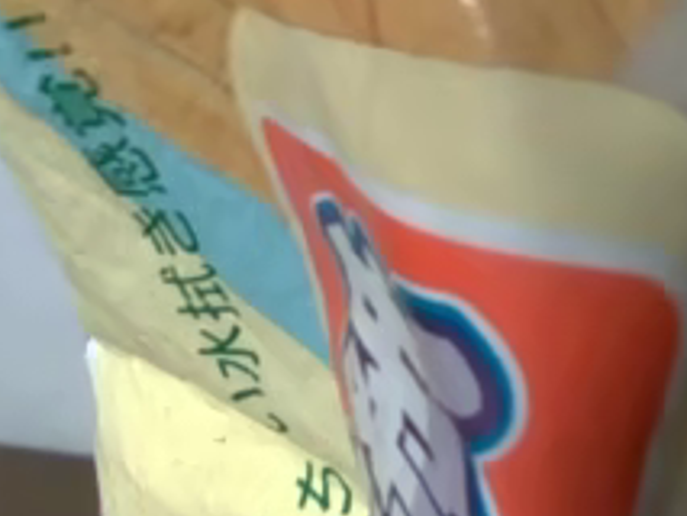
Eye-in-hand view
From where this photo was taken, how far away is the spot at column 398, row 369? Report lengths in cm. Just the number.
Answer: 6.1
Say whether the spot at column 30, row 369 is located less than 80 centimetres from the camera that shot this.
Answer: yes
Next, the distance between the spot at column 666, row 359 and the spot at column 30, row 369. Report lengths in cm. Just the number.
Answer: 52.4
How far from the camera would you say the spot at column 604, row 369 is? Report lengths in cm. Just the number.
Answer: 5.3
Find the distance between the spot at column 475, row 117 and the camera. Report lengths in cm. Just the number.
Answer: 5.1
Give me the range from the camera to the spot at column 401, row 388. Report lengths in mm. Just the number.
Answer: 61
